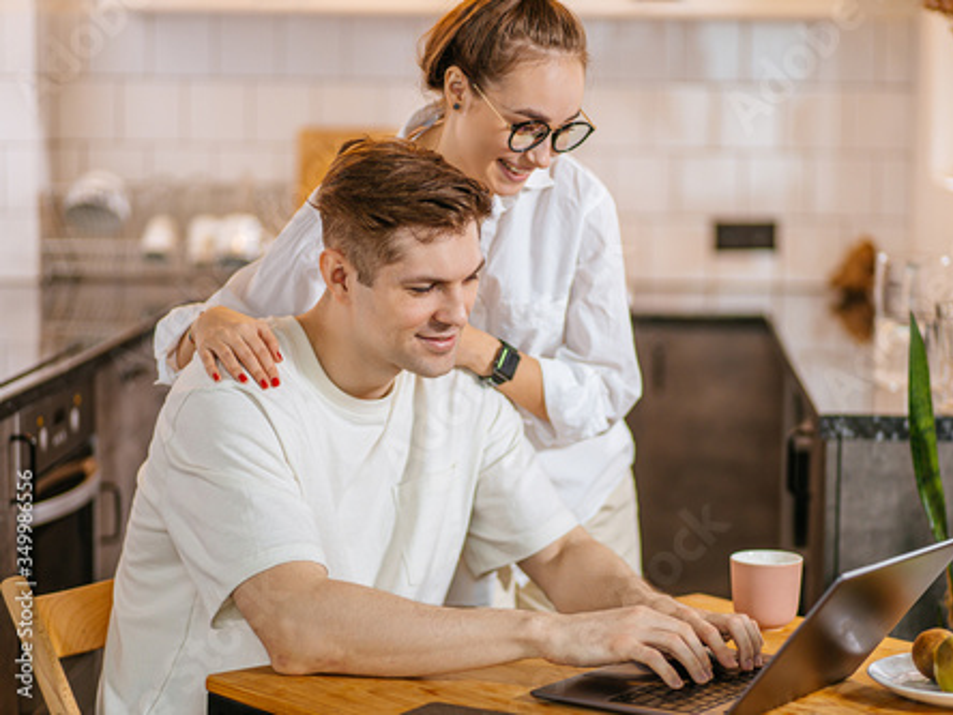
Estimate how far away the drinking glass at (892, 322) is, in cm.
342.0
